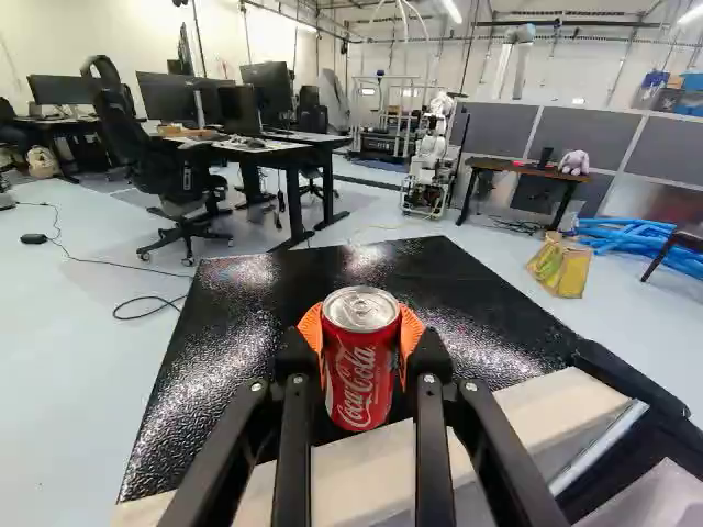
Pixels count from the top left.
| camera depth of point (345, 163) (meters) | 5.5 |
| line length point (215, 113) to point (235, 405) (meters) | 2.9 |
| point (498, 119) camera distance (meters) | 2.8 |
